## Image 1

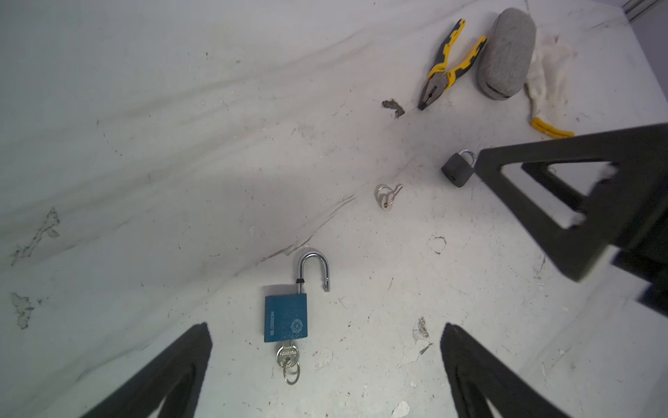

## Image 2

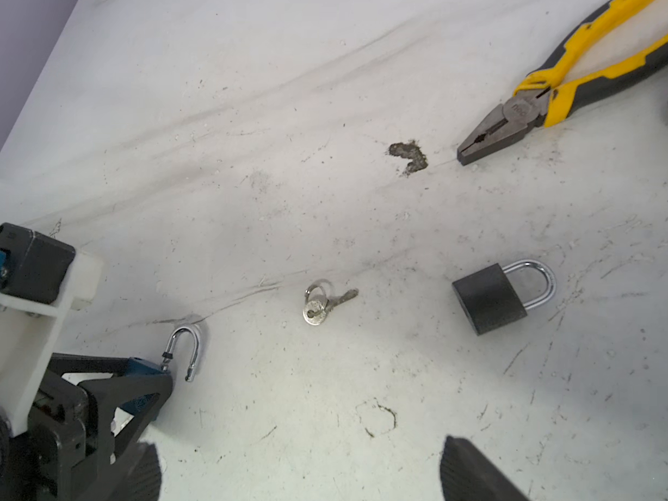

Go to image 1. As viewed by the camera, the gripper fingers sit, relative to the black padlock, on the left.
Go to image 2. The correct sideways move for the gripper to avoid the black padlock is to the left.
